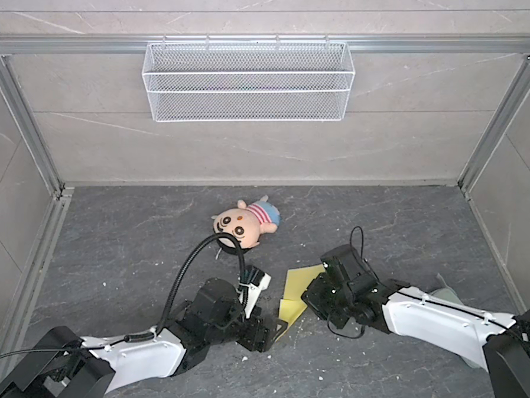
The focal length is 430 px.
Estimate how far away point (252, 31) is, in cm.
92.6
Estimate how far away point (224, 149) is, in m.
1.180
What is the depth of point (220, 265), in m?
1.056
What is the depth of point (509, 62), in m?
0.994
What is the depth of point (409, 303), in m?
0.619
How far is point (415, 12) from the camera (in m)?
0.907
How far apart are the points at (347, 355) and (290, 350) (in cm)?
12.0
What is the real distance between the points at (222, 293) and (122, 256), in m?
0.460
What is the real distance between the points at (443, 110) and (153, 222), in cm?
80.2
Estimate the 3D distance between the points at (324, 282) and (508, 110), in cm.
66.8
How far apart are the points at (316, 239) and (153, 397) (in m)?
0.543
